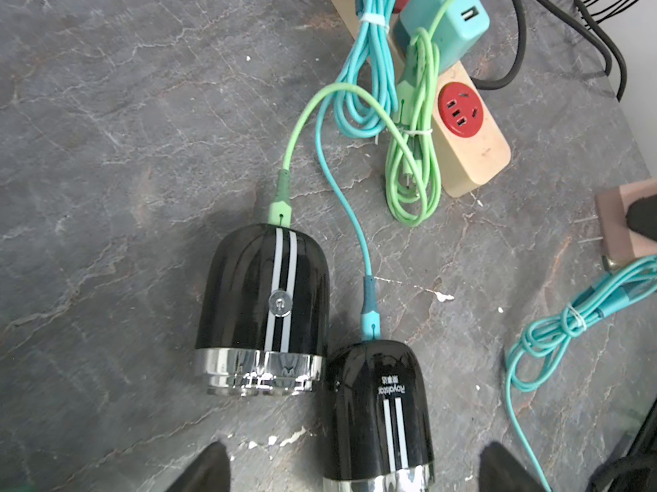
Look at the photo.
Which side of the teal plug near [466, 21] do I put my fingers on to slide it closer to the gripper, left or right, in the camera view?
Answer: Right
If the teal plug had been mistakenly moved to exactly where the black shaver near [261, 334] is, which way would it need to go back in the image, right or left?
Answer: Right
